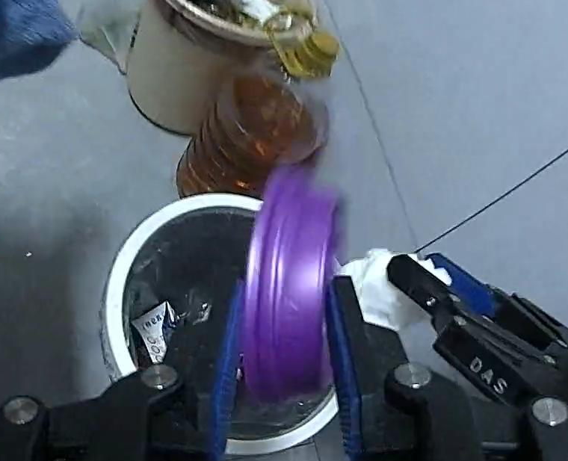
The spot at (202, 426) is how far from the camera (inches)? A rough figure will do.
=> ~3 in
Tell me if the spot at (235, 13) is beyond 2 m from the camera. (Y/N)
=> N
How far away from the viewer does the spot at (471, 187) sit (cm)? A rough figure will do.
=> ~43 cm
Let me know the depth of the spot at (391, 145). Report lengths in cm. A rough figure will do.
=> ~53 cm
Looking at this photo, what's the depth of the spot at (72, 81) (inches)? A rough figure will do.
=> ~28 in
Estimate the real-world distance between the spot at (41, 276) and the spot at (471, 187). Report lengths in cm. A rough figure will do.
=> ~55 cm
